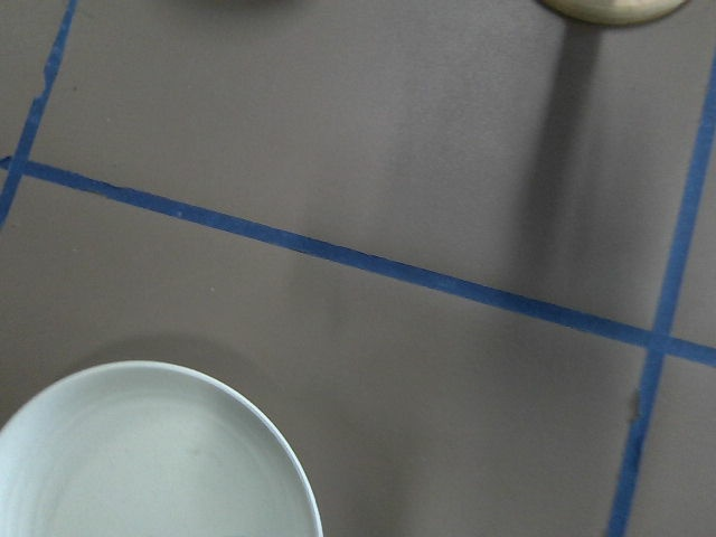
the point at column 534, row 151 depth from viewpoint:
30.3 cm
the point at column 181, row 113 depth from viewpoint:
32.4 cm
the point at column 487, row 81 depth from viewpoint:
31.0 cm
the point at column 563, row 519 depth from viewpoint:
28.3 cm
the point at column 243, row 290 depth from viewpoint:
31.0 cm
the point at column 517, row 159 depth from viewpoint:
30.4 cm
